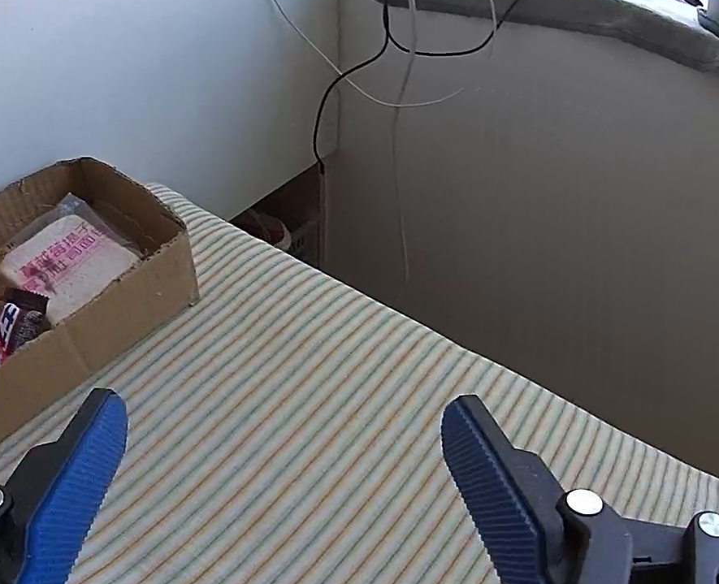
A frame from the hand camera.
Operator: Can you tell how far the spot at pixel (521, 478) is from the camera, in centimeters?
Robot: 8.6 cm.
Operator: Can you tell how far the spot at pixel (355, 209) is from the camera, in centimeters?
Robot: 74.4 cm.
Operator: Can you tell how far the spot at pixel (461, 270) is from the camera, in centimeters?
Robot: 68.5 cm.
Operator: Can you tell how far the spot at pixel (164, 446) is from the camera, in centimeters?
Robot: 26.1 cm.
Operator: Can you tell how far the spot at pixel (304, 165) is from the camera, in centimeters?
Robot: 69.9 cm.
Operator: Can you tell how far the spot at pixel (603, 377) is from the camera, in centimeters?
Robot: 63.7 cm.
